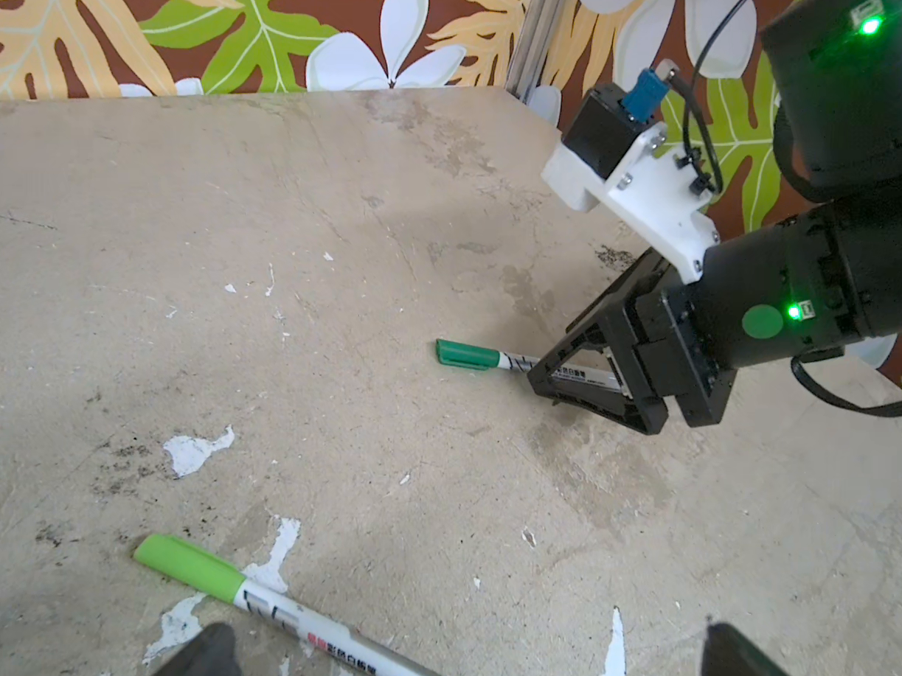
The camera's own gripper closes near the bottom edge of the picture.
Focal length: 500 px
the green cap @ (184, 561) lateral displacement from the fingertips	11.0 centimetres to the left
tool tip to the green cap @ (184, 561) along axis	8.4 centimetres
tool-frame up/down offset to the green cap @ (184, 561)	6.2 centimetres down
